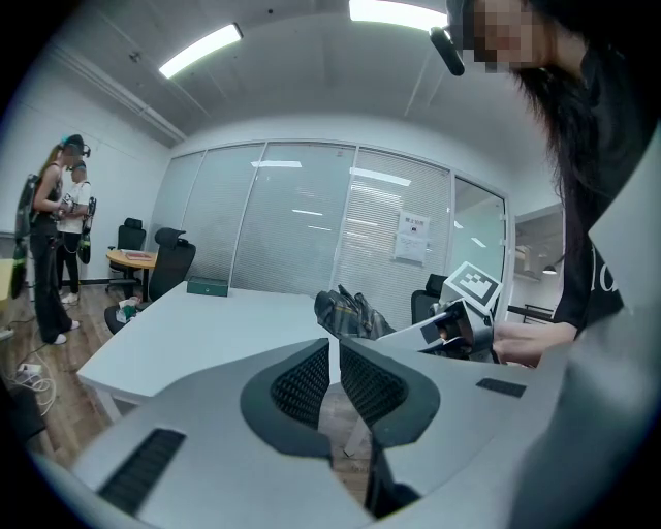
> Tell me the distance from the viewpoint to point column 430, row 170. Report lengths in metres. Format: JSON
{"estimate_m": 1.373}
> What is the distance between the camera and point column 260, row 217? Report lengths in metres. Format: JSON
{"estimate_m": 1.508}
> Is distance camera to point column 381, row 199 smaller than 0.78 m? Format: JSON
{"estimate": false}
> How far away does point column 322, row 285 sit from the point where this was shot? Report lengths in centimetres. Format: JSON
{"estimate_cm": 144.6}
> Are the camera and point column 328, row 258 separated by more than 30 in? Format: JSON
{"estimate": true}
